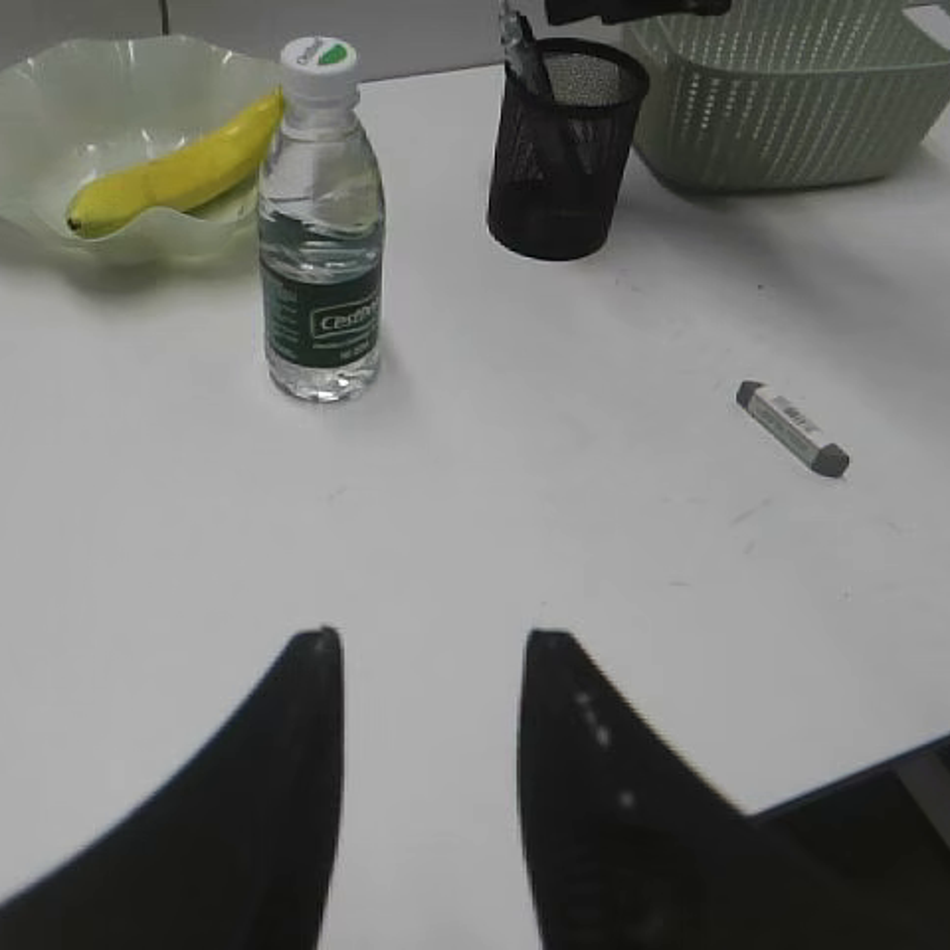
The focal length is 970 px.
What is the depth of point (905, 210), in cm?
64.9
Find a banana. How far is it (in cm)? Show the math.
Pixel: (183, 179)
Endpoints: (172, 153), (197, 204)
Size in the image = √((197 − 172)² + (204 − 153)²) = 57 px
Real size ≈ 3.2 cm
Distance from the camera = focal length × real size ÷ size in the image = 970 × 3.2 ÷ 57 = 54.5 cm
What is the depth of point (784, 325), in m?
0.563
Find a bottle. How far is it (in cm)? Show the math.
Pixel: (319, 173)
Endpoints: (260, 219), (382, 219)
Size in the image = 382 − 260 = 122 px
Real size ≈ 5.4 cm
Distance from the camera = focal length × real size ÷ size in the image = 970 × 5.4 ÷ 122 = 42.9 cm
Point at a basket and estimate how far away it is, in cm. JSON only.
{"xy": [776, 94], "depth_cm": 58.3}
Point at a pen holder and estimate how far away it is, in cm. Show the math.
Pixel: (561, 153)
Endpoints: (552, 258), (582, 42)
Size in the image = √((582 − 552)² + (258 − 42)²) = 218 px
Real size ≈ 12.4 cm
Distance from the camera = focal length × real size ÷ size in the image = 970 × 12.4 ÷ 218 = 55.2 cm
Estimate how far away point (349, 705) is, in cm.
38.6
